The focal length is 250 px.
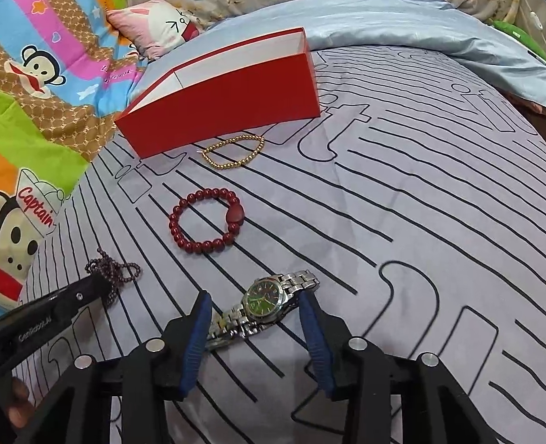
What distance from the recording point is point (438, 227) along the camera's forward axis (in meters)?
0.126

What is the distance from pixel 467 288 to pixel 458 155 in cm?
10.9

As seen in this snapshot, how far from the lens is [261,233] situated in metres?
0.161

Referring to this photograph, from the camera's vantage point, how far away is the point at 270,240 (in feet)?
0.511

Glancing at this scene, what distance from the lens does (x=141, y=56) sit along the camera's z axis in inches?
30.06

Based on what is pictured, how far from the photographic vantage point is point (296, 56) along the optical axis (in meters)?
0.176

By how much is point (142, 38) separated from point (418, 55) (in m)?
0.972

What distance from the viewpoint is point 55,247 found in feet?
0.774

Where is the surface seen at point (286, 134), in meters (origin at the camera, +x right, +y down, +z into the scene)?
(0.013, -0.081, 0.221)

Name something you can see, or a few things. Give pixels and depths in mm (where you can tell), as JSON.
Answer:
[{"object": "grey striped sheet", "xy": [435, 226], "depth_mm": 127}, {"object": "silver watch", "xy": [266, 303], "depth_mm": 122}, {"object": "light blue sheet", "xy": [415, 24]}]

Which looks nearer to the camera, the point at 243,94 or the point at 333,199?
the point at 333,199

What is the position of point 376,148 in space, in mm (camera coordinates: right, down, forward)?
(81, -58, 179)

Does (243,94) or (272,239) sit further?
(243,94)

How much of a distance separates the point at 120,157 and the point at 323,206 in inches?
12.50

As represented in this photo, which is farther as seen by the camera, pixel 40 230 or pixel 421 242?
pixel 40 230

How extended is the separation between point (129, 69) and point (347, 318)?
80.5 centimetres

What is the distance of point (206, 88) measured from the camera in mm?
205

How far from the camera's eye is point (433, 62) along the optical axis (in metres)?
0.266
